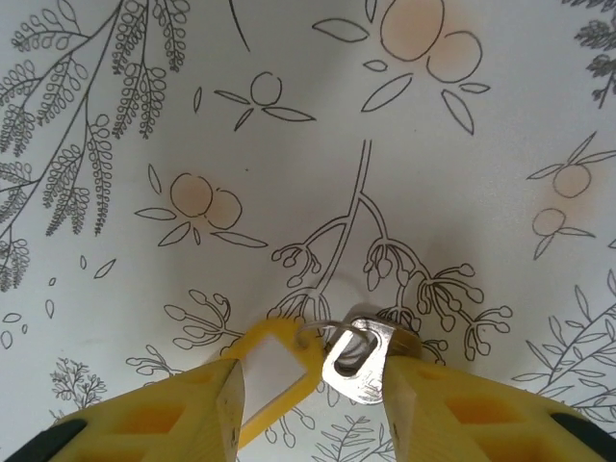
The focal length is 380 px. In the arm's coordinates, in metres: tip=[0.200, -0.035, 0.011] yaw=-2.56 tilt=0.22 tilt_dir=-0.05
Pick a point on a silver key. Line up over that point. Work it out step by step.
Silver key: at (359, 364)
Going straight down, the gripper lands at: (317, 366)
Offset right in the picture ≈ 0.011 m
Offset up in the picture ≈ 0.001 m
Picture right, in the arm's axes = (cos(yaw), sin(yaw)) = (cos(-2.56), sin(-2.56)) = (-0.836, -0.549)
Picture up, in the arm's axes = (-sin(yaw), cos(yaw)) = (0.549, -0.836)
Move = offset right × picture right + offset up × picture up = 0.011 × (-0.836, -0.549) + 0.001 × (0.549, -0.836) = (-0.009, -0.007) m
Goal = tip + move = (0.200, -0.035) + (-0.009, -0.007) = (0.191, -0.042) m
Length of the move = √((-0.009)² + (-0.007)²) = 0.011 m
Lined up already (within 0.02 m)? 0.011 < 0.02, so yes
